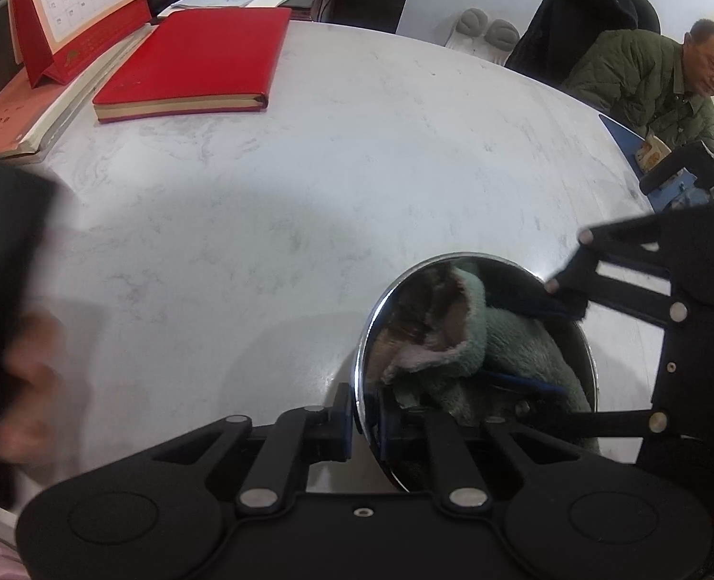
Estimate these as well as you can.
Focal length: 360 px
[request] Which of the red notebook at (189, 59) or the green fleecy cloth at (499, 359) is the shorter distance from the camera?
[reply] The closer one is the green fleecy cloth.
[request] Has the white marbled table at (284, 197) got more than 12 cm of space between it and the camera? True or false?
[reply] True
